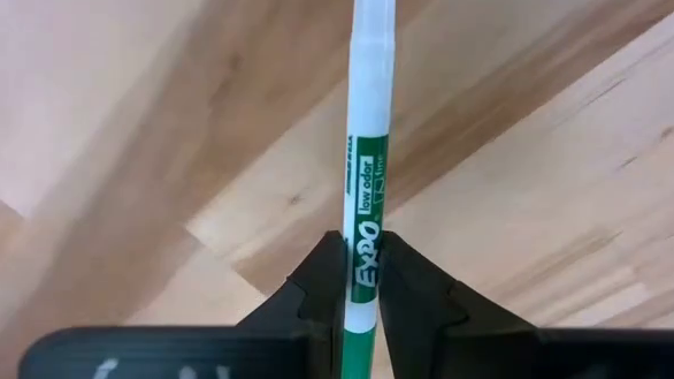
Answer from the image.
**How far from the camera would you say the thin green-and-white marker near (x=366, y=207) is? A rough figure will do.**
9 centimetres

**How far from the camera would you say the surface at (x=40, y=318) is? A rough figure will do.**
16 centimetres

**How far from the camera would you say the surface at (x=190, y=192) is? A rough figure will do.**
13 centimetres

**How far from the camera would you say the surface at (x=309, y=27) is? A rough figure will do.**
10 centimetres

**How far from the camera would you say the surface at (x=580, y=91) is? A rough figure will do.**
10 centimetres

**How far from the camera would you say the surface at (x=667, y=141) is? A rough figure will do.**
11 centimetres

